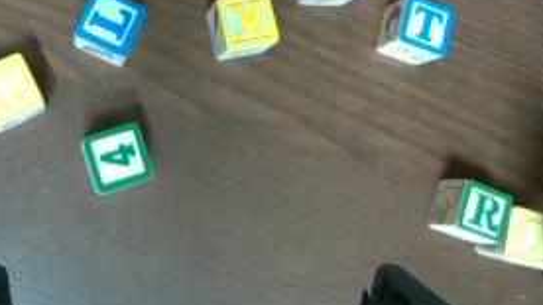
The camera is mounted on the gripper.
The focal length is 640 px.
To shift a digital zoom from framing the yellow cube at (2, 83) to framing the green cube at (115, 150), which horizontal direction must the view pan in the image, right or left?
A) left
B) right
B)
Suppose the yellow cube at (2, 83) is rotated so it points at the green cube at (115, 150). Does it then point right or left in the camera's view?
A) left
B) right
B)
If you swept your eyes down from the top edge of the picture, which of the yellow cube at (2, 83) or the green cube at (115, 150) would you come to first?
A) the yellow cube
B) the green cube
A)
